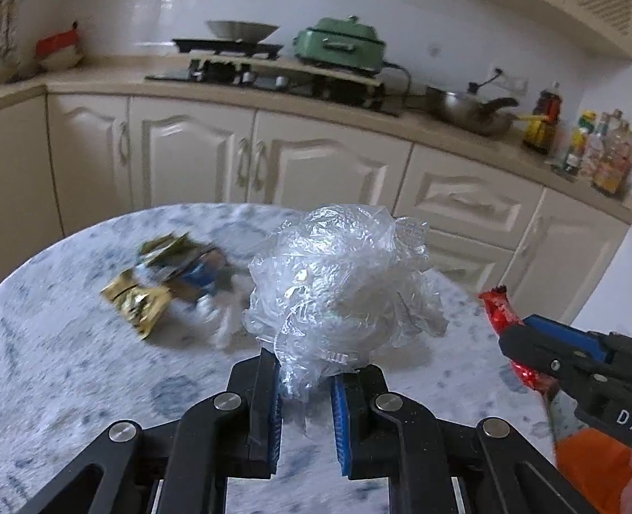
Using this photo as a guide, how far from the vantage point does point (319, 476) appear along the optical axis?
0.23 metres

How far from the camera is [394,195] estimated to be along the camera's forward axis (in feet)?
3.23

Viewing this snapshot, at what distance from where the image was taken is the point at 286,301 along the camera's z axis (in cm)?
10.0

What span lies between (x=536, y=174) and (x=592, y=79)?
2.462ft

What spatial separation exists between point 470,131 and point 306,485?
1.10 meters

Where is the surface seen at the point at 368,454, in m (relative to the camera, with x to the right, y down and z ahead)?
(0.011, 0.042, 0.069)

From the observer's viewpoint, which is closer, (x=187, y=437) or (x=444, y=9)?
(x=187, y=437)

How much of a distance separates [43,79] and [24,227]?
58.9 cm

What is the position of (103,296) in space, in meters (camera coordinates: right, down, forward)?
(-0.202, 0.039, 0.302)

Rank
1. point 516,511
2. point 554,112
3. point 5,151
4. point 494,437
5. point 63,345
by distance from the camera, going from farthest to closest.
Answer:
point 554,112
point 5,151
point 63,345
point 494,437
point 516,511

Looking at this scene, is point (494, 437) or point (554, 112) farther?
point (554, 112)

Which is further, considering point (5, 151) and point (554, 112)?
point (554, 112)

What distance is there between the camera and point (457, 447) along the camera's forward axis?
2.71 inches

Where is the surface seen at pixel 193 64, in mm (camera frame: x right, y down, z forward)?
(-431, -677, 1097)

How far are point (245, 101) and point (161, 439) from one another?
962 millimetres

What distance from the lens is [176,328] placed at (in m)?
0.32

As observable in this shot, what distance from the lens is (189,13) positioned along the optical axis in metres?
1.22

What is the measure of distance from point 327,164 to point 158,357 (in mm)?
776

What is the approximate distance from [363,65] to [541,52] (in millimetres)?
860

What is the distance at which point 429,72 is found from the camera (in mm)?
1239

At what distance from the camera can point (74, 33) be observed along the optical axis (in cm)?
121.5

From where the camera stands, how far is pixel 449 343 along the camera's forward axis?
354mm

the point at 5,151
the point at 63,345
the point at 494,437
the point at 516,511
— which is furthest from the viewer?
the point at 5,151
